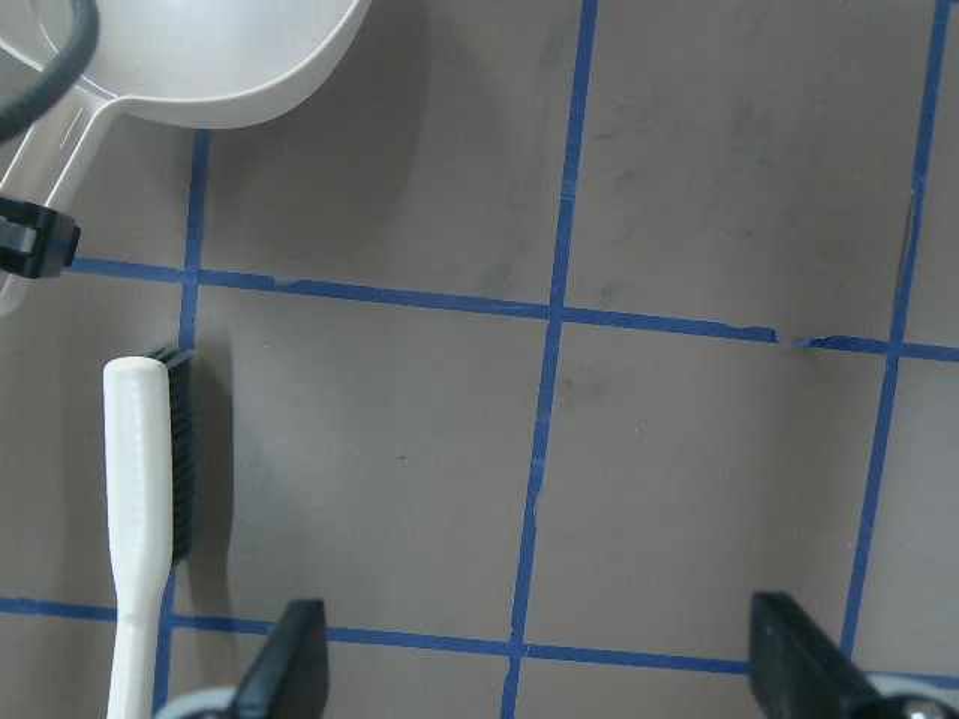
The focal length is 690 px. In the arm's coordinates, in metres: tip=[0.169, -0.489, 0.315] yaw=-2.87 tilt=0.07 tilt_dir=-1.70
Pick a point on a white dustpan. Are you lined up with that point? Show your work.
White dustpan: at (191, 63)
Spot straight below the gripper: (490, 432)
Gap right in the image ≈ -0.181 m
Gap up in the image ≈ 0.237 m
Image right, in the arm's axes = (cos(yaw), sin(yaw)) = (cos(-2.87), sin(-2.87)) = (-0.963, -0.268)
Image up, in the arm's axes = (-sin(yaw), cos(yaw)) = (0.268, -0.963)
Move = gap right × image right + gap up × image up = -0.181 × (-0.963, -0.268) + 0.237 × (0.268, -0.963) = (0.238, -0.180) m
Goal = tip + move = (0.169, -0.489) + (0.238, -0.180) = (0.407, -0.669) m
Distance to move = √(0.238² + (-0.180)²) = 0.298 m
Lined up (within 0.02 m)? 0.298 ≥ 0.02, so no
